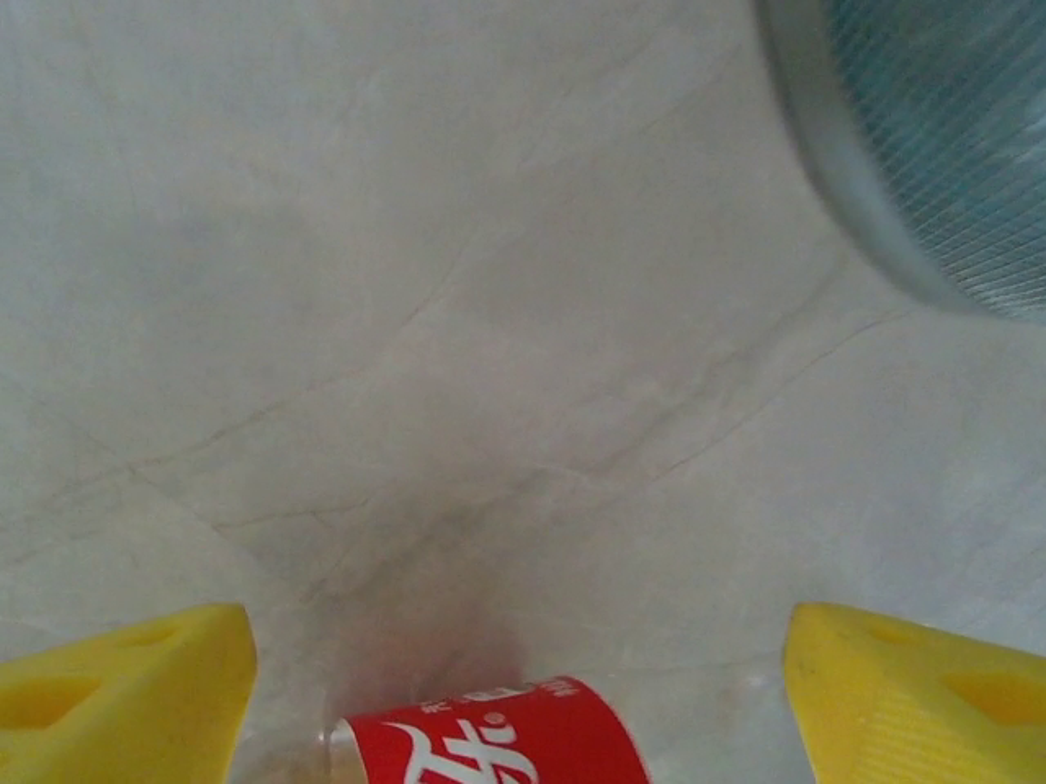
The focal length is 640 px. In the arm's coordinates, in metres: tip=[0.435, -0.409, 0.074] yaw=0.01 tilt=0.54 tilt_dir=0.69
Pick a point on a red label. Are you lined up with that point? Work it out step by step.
Red label: pixel (549, 730)
Spot straight below the gripper: (425, 538)
Gap right in the image ≈ 0.011 m
Gap up in the image ≈ -0.025 m
Image right, in the arm's axes = (cos(yaw), sin(yaw)) = (cos(0.01), sin(0.01)) = (1.000, 0.010)
Image up, in the arm's axes = (-sin(yaw), cos(yaw)) = (-0.010, 1.000)
Move = gap right * image right + gap up * image up = 0.011 * (1.000, 0.010) + (-0.025) * (-0.010, 1.000) = (0.011, -0.025) m
Goal = tip + move = (0.435, -0.409) + (0.011, -0.025) = (0.446, -0.434) m
Length of the move = sqrt(0.011^2 + (-0.025)^2) = 0.027 m
Lined up (within 0.02 m)? 0.027 >= 0.02, so no
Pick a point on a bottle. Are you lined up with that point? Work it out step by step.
Bottle: pixel (713, 726)
Spot straight below the gripper: (425, 538)
Gap right in the image ≈ 0.080 m
Gap up in the image ≈ -0.068 m
Image right, in the arm's axes = (cos(yaw), sin(yaw)) = (cos(0.01), sin(0.01)) = (1.000, 0.010)
Image up, in the arm's axes = (-sin(yaw), cos(yaw)) = (-0.010, 1.000)
Move = gap right * image right + gap up * image up = 0.080 * (1.000, 0.010) + (-0.068) * (-0.010, 1.000) = (0.081, -0.067) m
Goal = tip + move = (0.435, -0.409) + (0.081, -0.067) = (0.516, -0.476) m
Length of the move = sqrt(0.081^2 + (-0.067)^2) = 0.105 m
Lined up (within 0.02 m)? 0.105 >= 0.02, so no
